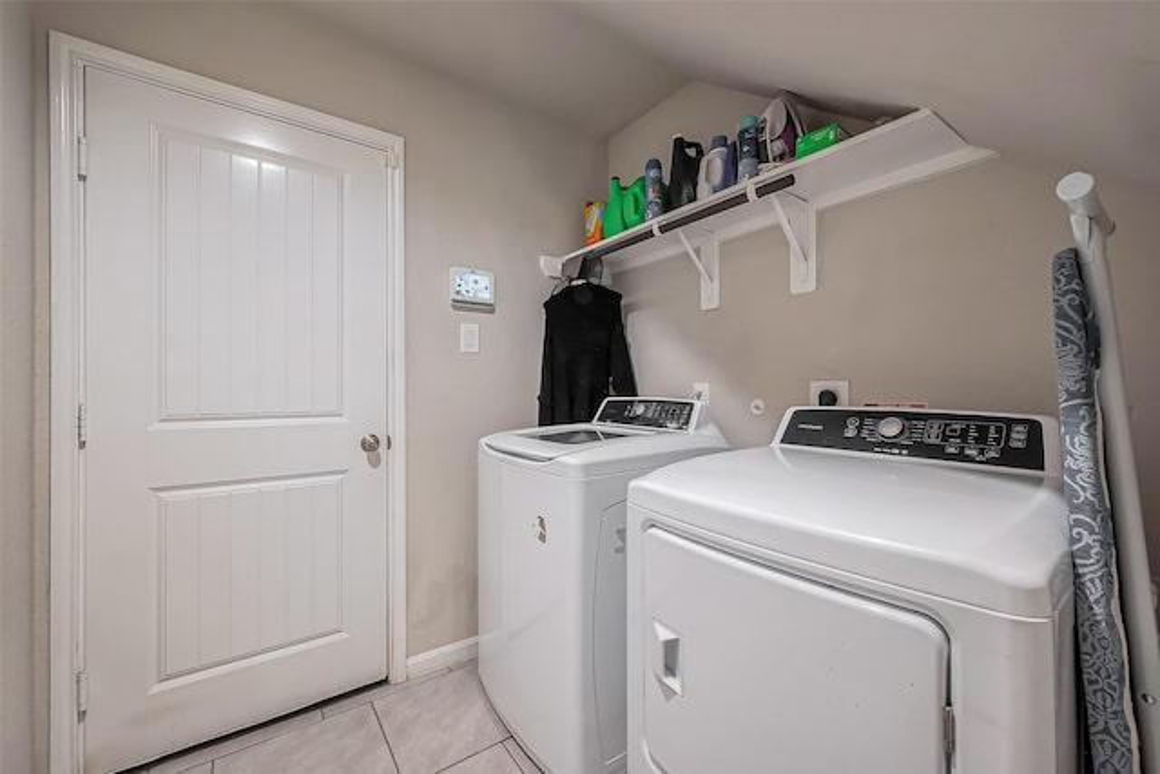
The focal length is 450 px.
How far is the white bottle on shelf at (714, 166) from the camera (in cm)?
163.1
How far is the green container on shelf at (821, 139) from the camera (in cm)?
128.5
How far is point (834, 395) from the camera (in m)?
1.460
